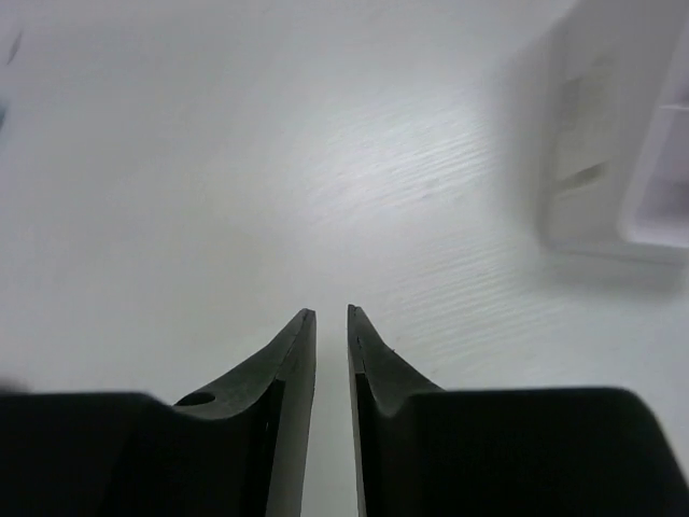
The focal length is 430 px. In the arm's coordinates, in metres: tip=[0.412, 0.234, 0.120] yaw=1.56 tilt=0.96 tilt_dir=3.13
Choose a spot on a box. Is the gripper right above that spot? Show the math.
Box: pixel (635, 140)
Spot straight below the gripper: (338, 310)
Gap right in the picture ≈ 0.133 m
Gap up in the picture ≈ 0.073 m
Picture right, in the arm's axes = (cos(yaw), sin(yaw)) = (cos(1.56), sin(1.56)) = (0.011, 1.000)
Picture up, in the arm's axes = (-sin(yaw), cos(yaw)) = (-1.000, 0.011)
Move = gap right × picture right + gap up × picture up = 0.133 × (0.011, 1.000) + 0.073 × (-1.000, 0.011) = (-0.072, 0.134) m
New position = tip + move = (0.412, 0.234) + (-0.072, 0.134) = (0.340, 0.368) m
Length of the move = √((-0.072)² + 0.134²) = 0.152 m
Lined up (within 0.02 m)? 0.152 ≥ 0.02, so no
